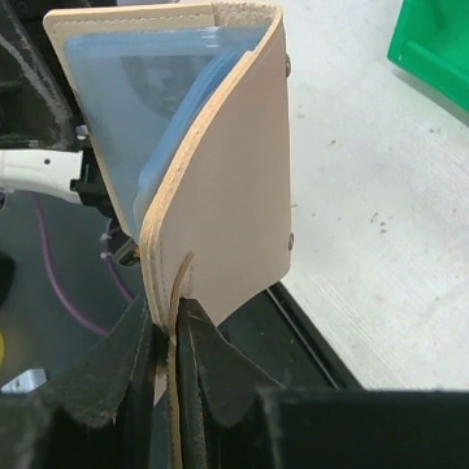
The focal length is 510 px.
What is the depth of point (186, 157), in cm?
12.0
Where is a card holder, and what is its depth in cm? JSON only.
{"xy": [207, 212], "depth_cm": 14.0}
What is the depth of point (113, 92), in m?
0.173
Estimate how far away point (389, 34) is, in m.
0.542
